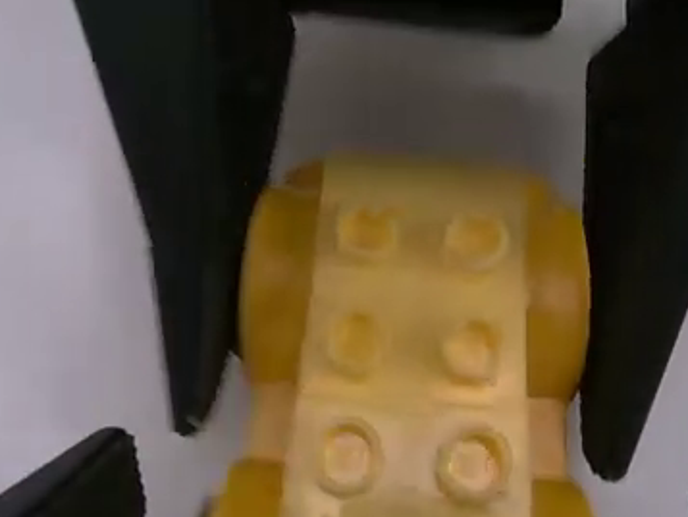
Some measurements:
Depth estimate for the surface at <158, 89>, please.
3.9 in
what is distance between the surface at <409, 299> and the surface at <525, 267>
0.8 in
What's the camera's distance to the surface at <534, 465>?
4.5 in
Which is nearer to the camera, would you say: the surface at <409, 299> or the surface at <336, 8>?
The surface at <409, 299>
